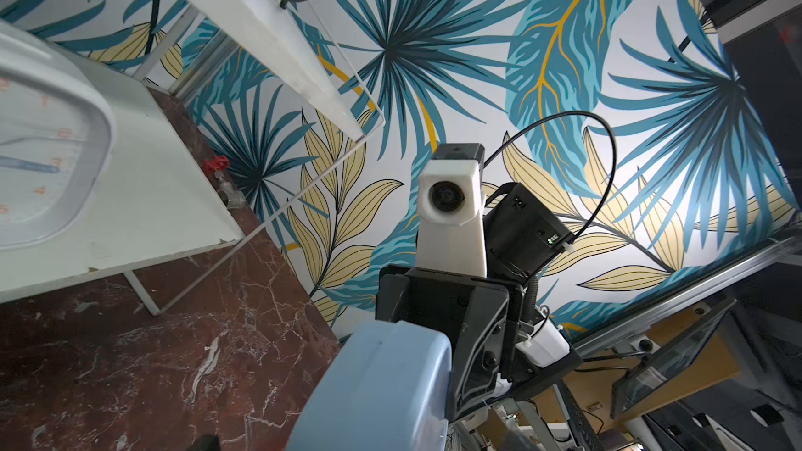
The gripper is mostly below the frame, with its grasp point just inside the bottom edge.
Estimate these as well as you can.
### How far forward, along the gripper's axis, is the clock from the tips of the jaws? Answer in millimetres. No need to be exact. Digits only.
80

### Find the gripper displacement, left-right and up-down in the camera view, that aligns it with the clock. Answer in millimetres. No need to be exact.
left 144; up 83

